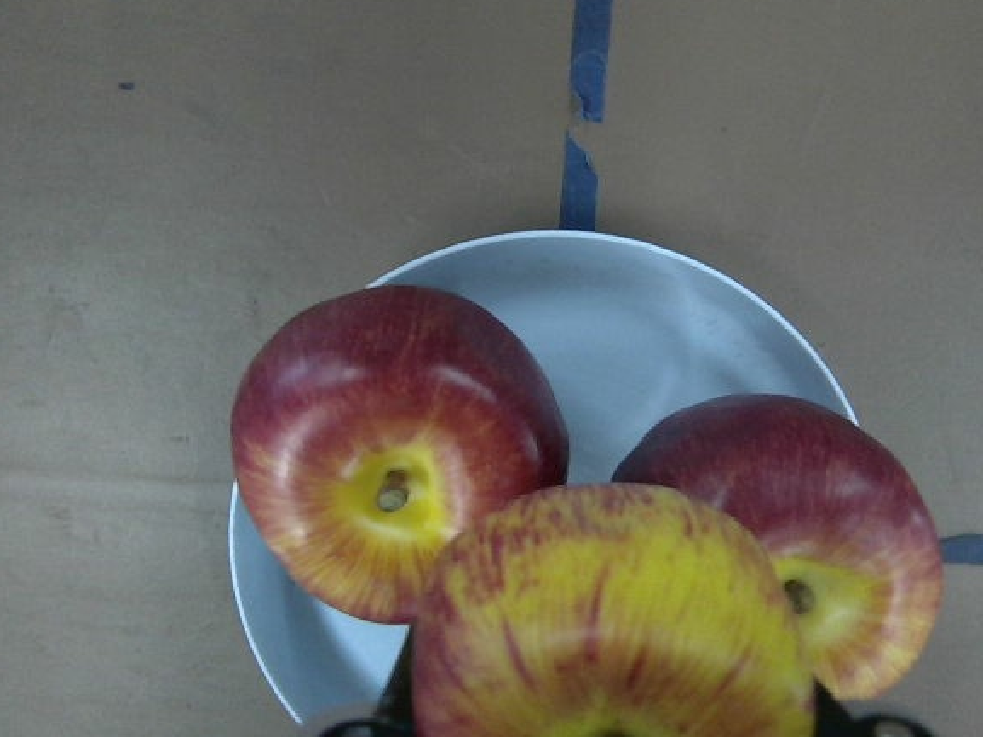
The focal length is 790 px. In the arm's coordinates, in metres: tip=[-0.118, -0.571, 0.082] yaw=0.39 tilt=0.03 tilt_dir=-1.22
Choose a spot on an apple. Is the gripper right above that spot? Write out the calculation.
Apple: pixel (396, 412)
Spot straight below the gripper: (571, 528)
Gap right in the image ~ -0.038 m
Gap up in the image ~ 0.050 m
Image right, in the arm's axes = (cos(yaw), sin(yaw)) = (cos(0.39), sin(0.39)) = (0.925, 0.380)
Image up, in the arm's axes = (-sin(yaw), cos(yaw)) = (-0.380, 0.925)
Move = gap right * image right + gap up * image up = -0.038 * (0.925, 0.380) + 0.050 * (-0.380, 0.925) = (-0.054, 0.032) m
Target = tip + move = (-0.118, -0.571) + (-0.054, 0.032) = (-0.172, -0.539) m
Length of the move = sqrt((-0.054)**2 + 0.032**2) = 0.063 m
Lined up (within 0.02 m)? 0.063 >= 0.02, so no
